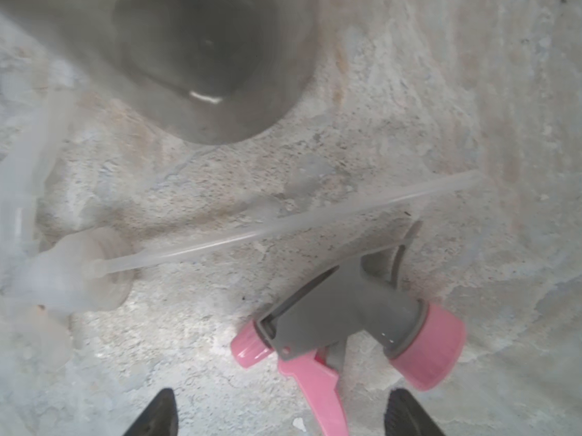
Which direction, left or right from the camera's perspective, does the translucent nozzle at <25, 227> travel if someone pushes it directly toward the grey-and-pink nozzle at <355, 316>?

right

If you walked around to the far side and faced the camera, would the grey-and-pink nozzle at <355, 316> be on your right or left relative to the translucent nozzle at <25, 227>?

left

